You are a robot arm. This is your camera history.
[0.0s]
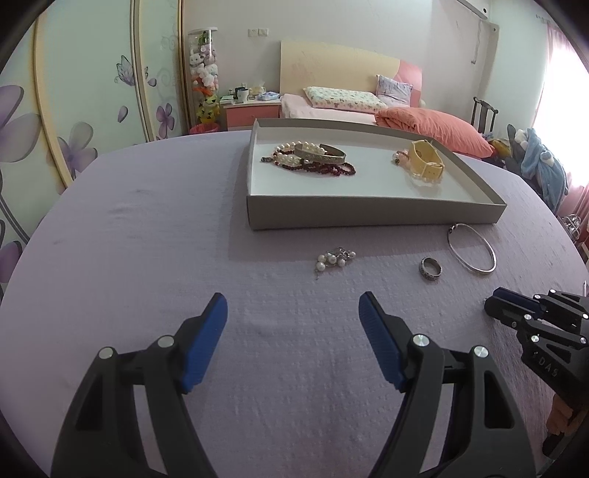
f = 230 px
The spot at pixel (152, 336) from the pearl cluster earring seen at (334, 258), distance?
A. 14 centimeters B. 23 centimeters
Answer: A. 14 centimeters
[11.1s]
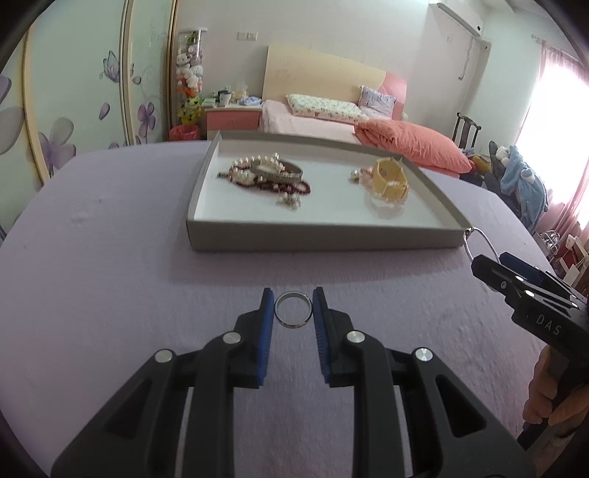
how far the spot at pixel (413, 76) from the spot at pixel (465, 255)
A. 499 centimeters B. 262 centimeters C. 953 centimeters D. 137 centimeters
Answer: B. 262 centimeters
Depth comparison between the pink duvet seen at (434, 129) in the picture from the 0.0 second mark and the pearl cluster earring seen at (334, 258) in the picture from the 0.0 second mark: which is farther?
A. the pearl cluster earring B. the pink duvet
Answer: B. the pink duvet
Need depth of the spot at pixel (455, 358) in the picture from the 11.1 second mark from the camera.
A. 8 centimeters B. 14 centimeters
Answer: B. 14 centimeters
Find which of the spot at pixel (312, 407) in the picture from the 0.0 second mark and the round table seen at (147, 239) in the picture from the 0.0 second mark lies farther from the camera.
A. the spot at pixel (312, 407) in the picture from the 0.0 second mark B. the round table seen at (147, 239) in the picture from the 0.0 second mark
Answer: B. the round table seen at (147, 239) in the picture from the 0.0 second mark
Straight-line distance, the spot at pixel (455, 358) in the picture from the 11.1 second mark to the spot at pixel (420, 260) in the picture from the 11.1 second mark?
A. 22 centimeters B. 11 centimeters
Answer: B. 11 centimeters
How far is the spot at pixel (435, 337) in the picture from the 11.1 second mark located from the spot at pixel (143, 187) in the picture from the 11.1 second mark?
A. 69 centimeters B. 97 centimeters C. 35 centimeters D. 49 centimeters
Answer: C. 35 centimeters
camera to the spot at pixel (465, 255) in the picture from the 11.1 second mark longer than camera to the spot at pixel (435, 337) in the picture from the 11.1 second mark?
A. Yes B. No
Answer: A. Yes
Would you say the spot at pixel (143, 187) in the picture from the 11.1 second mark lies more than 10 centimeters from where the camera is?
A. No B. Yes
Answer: B. Yes
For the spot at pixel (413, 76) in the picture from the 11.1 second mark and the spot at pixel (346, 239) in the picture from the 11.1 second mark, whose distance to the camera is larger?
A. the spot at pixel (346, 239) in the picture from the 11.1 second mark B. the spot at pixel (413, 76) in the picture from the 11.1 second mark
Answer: B. the spot at pixel (413, 76) in the picture from the 11.1 second mark
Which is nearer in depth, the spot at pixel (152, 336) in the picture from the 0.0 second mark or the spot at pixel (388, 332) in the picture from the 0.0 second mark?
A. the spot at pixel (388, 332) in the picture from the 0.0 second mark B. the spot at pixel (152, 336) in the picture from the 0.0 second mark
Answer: A. the spot at pixel (388, 332) in the picture from the 0.0 second mark
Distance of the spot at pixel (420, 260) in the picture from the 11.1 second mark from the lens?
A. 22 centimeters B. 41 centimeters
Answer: A. 22 centimeters
